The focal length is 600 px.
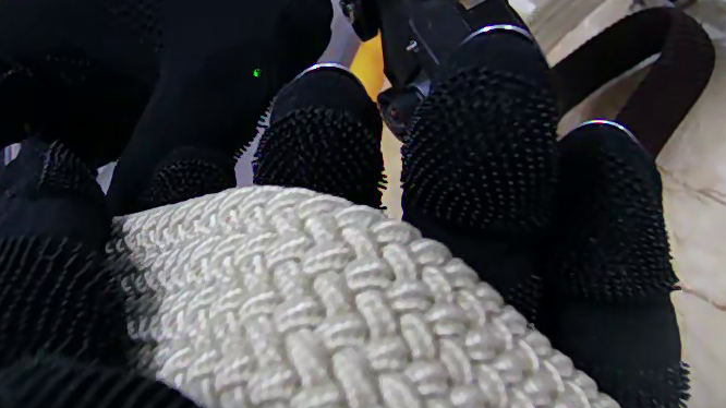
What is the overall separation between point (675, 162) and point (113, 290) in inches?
11.45

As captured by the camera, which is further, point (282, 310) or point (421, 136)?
point (421, 136)

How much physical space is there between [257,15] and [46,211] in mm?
90

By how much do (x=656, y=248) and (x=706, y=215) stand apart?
0.189 m

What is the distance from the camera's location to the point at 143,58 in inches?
5.57

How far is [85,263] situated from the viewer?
72 millimetres

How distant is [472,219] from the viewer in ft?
0.299

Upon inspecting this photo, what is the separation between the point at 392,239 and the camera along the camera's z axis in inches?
2.94

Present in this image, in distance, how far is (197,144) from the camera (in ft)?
0.431

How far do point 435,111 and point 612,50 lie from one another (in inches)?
12.39

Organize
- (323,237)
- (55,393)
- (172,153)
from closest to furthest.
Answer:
(55,393) < (323,237) < (172,153)

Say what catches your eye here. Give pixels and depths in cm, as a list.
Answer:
- woven belt [343, 328]: 6.6 cm

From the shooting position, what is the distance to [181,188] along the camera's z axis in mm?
125

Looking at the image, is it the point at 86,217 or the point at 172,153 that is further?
the point at 172,153

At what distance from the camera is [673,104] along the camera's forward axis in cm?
30.8

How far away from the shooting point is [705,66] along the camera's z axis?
31.1 cm

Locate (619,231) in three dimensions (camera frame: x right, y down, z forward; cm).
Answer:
(4.1, 0.4, 10.7)

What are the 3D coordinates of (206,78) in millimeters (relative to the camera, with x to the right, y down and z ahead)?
(-37, -30, 135)
